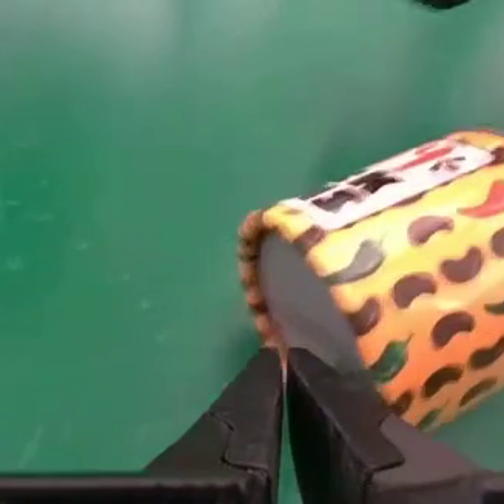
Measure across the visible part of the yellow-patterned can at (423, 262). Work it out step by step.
Real size ≈ 5.4 cm
Endpoints: (383, 162), (478, 401)
Size in the image = √((478 - 383)² + (401 - 162)²) = 257 px
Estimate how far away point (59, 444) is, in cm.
12.7
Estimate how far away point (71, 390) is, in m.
0.135
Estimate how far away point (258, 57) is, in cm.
22.1
